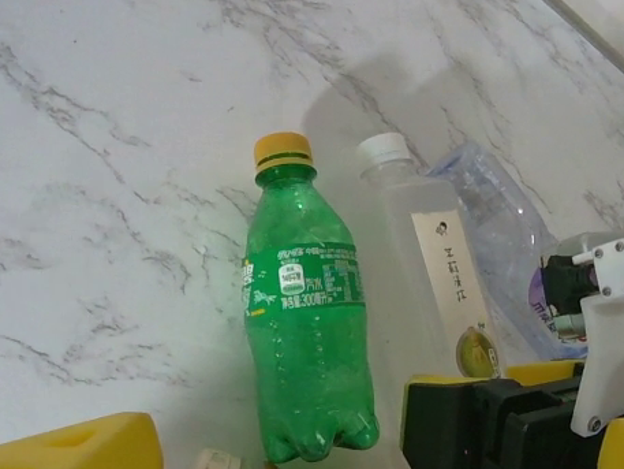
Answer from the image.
If the image were wrongly displayed as its mirror image, which way would one look from the white-capped matcha bottle at (422, 286) to find the green bottle at (299, 320), left or right? Right
Scanning the image like a line of Arabic text, which would you come to first, the white-capped matcha bottle at (422, 286) or the green bottle at (299, 320)? The white-capped matcha bottle
